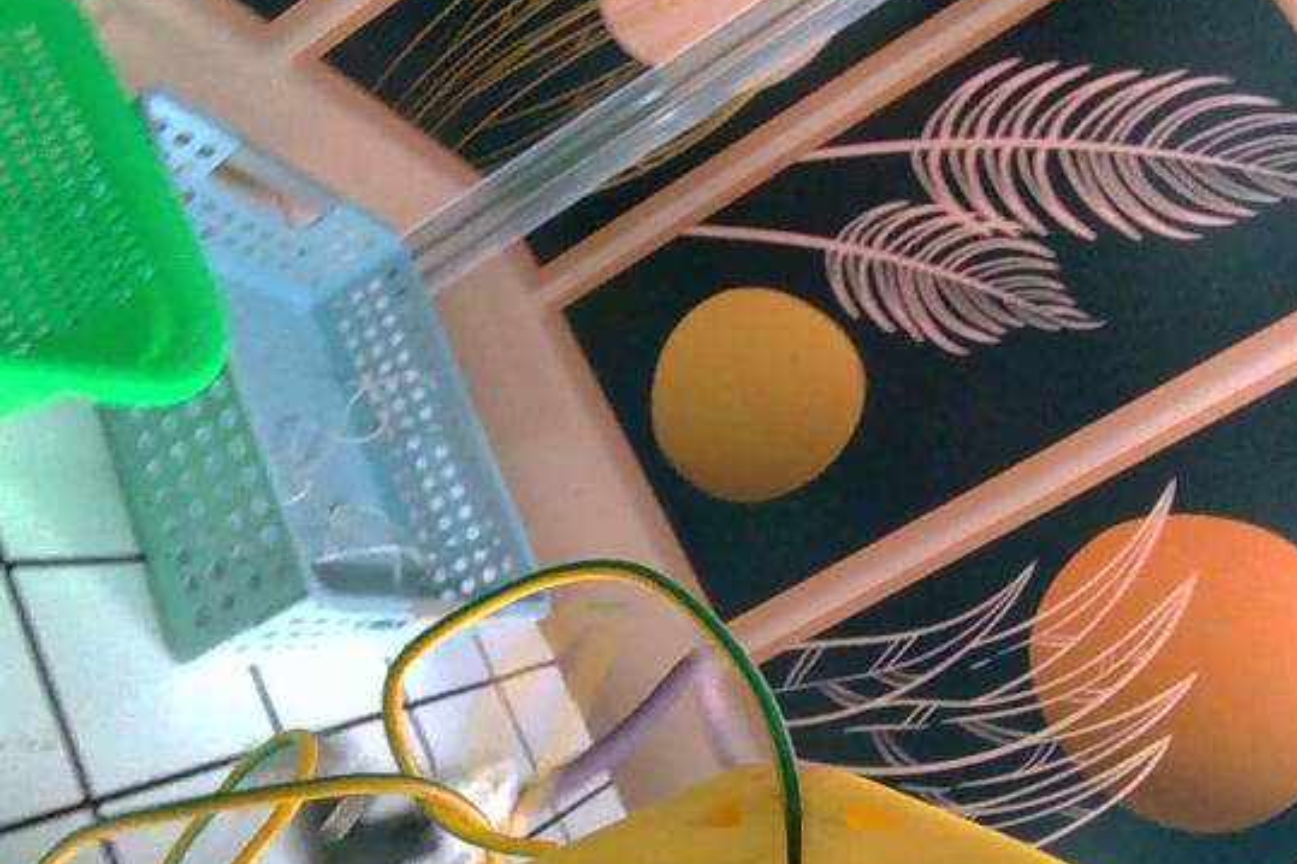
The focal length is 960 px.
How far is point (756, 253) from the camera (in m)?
0.794
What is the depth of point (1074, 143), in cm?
73.7
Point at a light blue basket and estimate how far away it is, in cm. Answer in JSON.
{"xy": [318, 501], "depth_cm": 55.9}
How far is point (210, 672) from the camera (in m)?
0.430
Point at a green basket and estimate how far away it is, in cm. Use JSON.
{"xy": [109, 294], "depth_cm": 39.8}
